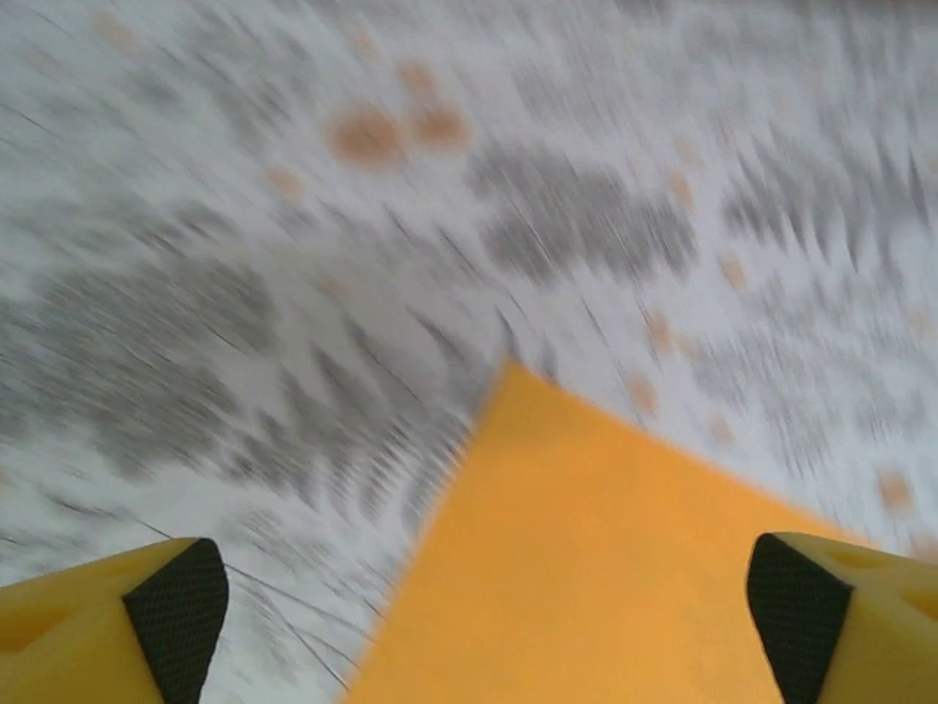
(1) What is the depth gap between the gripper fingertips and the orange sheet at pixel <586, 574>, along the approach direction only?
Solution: ~11 cm
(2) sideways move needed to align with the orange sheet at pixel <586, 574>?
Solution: 5 cm right
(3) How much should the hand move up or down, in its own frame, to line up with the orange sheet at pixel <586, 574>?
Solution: 12 cm down
